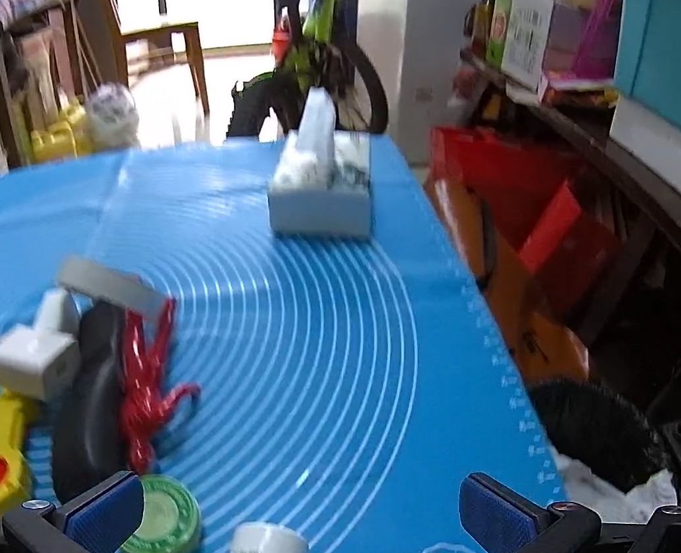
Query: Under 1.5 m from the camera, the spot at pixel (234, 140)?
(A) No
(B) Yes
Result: B
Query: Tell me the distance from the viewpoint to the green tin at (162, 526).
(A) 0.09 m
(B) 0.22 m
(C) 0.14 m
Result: B
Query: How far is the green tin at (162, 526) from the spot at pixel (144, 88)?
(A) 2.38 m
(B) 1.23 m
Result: A
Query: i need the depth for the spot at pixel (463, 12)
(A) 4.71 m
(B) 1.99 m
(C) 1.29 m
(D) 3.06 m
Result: C
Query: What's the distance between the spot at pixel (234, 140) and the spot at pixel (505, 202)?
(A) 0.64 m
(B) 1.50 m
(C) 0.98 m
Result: A
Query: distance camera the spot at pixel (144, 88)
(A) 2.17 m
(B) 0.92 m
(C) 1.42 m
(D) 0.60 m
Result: A
